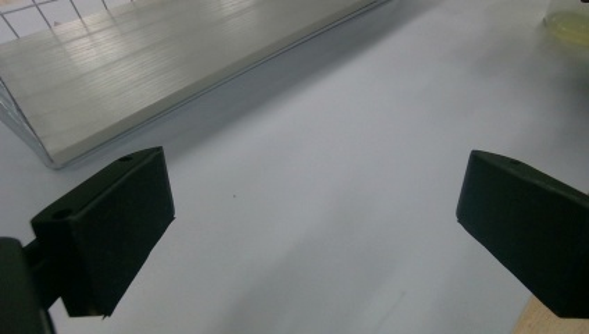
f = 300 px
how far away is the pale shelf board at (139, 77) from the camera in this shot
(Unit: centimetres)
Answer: 22.6 centimetres.
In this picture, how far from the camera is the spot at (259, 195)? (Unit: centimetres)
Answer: 18.4 centimetres.
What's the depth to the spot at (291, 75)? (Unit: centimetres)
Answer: 25.8 centimetres.
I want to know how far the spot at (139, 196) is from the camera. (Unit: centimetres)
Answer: 7.6 centimetres.
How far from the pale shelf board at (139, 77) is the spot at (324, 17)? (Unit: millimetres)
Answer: 176 millimetres.
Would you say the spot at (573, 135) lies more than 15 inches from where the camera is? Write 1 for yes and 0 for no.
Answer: 0
